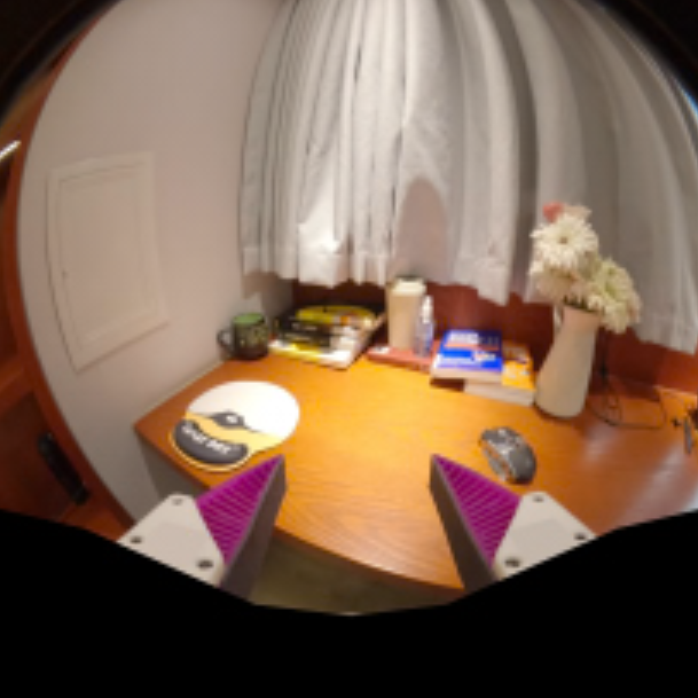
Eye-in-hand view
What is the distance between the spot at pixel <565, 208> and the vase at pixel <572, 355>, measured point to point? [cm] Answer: About 26.8 cm apart.
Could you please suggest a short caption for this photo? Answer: Gripper facing a tidy wooden desk
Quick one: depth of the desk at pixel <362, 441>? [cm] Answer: That's 47.1 cm.
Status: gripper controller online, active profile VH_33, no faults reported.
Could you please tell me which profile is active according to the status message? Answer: VH_33
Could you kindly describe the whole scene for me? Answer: A wooden desk stands against a pale wall and light grey curtains, seen through a wide-angle lens. A dark mug, books, a cream-coloured container and a white vase of flowers are lined up towards the back, with a mouse pad and a computer mouse nearer the front. Two gripper fingers with purple ridged pads reach in from the bottom of the view.
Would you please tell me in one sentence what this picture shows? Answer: A gripper with two purple-padded fingers faces a wooden desk holding a mug, books, bottles, a mouse pad, a computer mouse and a vase of flowers.
